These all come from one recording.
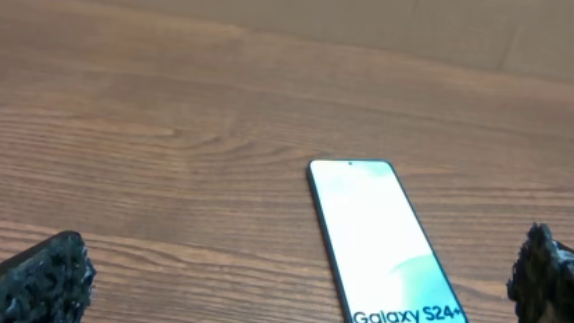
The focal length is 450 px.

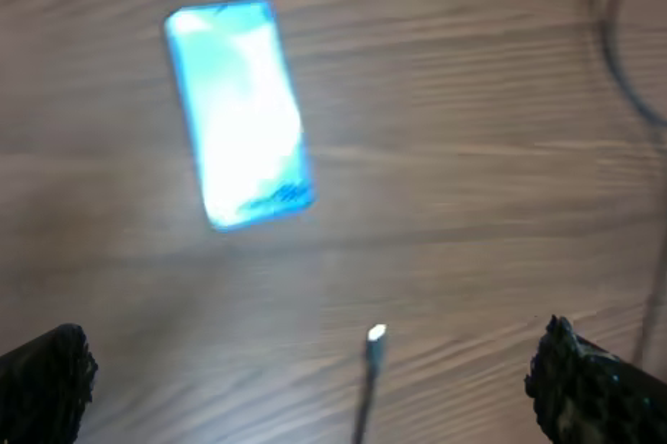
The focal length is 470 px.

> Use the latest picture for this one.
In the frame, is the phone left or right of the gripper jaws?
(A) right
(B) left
B
